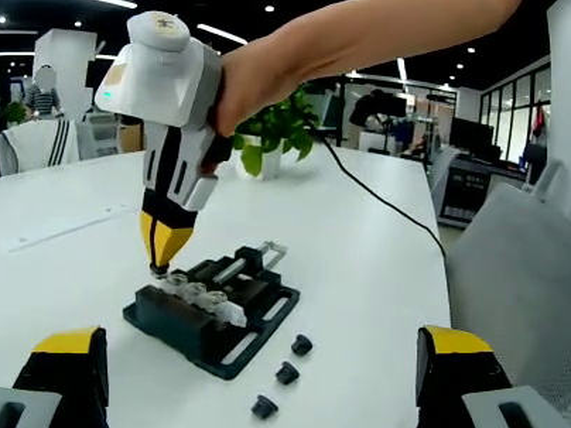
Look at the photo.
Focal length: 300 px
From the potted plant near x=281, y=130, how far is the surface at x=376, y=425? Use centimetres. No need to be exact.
77 cm

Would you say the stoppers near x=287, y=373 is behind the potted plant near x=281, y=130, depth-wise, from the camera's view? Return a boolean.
false

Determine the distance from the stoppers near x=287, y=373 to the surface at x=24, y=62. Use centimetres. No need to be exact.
740 cm

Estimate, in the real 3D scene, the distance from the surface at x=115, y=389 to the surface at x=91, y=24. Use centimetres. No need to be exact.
649 cm

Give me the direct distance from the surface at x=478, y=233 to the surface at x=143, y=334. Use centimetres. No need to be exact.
49 cm

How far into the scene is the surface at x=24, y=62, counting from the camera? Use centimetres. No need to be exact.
389 cm

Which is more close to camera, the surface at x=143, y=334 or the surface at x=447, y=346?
the surface at x=447, y=346

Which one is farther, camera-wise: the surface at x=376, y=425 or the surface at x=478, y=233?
the surface at x=478, y=233

